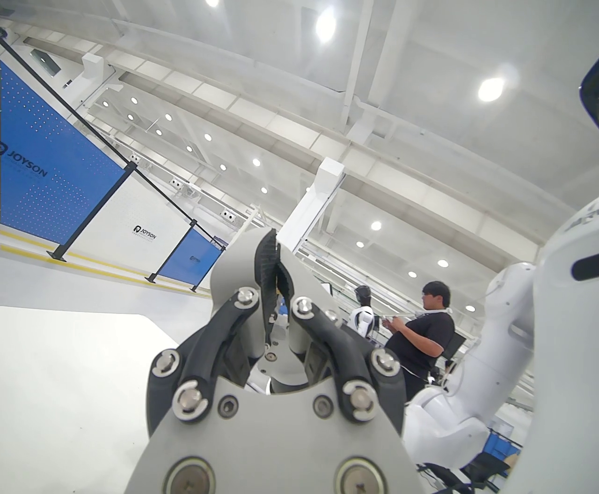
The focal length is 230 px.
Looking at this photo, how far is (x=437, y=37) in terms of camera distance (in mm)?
2059

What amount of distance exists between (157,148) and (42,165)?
577.8cm

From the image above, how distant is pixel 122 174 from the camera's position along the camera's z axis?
7.072 feet

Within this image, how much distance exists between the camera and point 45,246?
186.8cm

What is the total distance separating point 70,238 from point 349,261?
581.5cm

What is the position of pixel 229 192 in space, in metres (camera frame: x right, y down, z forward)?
(-1.603, -1.684, 6.601)

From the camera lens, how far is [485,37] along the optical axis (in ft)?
5.993

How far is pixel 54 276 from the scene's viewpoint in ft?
5.446

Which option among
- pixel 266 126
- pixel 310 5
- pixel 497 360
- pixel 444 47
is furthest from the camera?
pixel 266 126

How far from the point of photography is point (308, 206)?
12.509 feet

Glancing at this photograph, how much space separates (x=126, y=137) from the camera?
21.042 feet

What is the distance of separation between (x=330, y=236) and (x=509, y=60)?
15.683 ft

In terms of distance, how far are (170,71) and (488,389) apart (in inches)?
269.22

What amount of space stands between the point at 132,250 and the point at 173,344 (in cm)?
268.1

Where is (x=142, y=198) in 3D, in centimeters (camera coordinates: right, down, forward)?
(-160.6, -58.1, 250.8)

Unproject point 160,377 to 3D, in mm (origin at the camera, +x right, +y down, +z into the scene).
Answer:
(-39, 41, 70)

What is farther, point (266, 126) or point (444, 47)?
point (266, 126)

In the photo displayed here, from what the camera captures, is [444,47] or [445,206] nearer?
[444,47]

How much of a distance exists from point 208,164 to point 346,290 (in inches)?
213.94

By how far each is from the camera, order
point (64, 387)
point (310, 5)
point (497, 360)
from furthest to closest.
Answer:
1. point (310, 5)
2. point (497, 360)
3. point (64, 387)

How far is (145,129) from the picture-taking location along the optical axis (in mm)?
6420

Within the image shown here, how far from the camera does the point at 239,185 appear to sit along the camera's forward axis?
6.591 m
